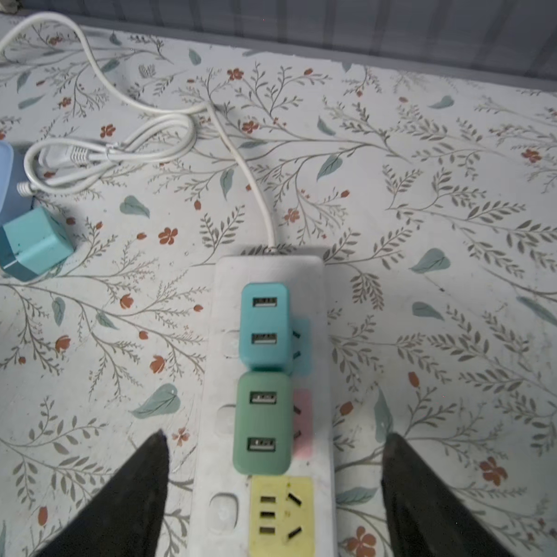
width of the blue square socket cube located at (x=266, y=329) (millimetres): 25
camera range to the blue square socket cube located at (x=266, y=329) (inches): 6
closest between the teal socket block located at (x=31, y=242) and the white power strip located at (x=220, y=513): white power strip
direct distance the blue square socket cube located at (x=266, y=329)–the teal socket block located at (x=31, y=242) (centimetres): 21
